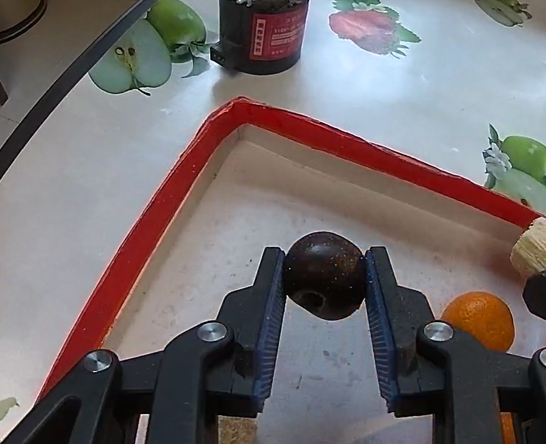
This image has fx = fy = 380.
pixel (379, 96) distance from viewpoint - 235 millimetres
pixel (456, 412) depth estimate - 58 millimetres
pixel (161, 42) camera depth - 225 millimetres
farther target (pixel (201, 333), pixel (531, 188)) - pixel (531, 188)
pixel (115, 9) or pixel (355, 157) farther away - pixel (115, 9)
Euclidean pixel (201, 333)–pixel (456, 412) - 56 millimetres
